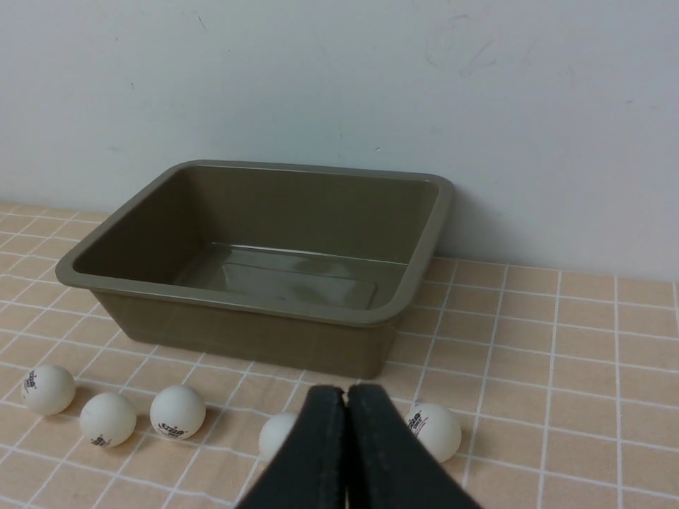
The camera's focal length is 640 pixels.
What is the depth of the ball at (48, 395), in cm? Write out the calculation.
True size ~ 3.9 cm
Endpoints: (48, 365), (48, 415)
Size in the image = 415 - 365 = 50 px
Depth = focal length * true size / size in the image = 640 * 3.9 / 50 = 49.9 cm
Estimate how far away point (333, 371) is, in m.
0.524
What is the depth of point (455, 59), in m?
0.552
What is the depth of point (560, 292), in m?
0.590
